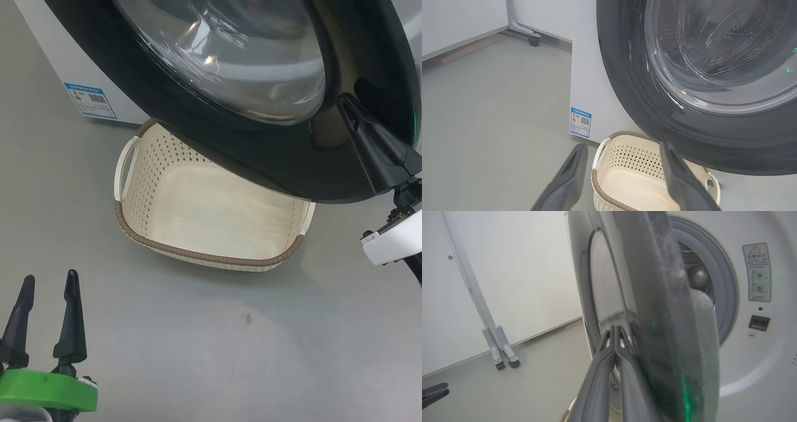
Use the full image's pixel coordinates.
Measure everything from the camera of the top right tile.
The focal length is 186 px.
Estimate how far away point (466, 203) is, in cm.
39.2
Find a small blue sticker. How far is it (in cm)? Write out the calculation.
Position in the image: (580, 123)
Endpoints: (570, 122), (590, 124)
Size in the image = sqrt((590 - 570)^2 + (124 - 122)^2) = 20 px
Real size: about 6.0 cm
Distance from the camera = focal length * real size / size in the image = 186 * 6.0 / 20 = 55.8 cm
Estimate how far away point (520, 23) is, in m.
0.863
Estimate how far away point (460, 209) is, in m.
0.382
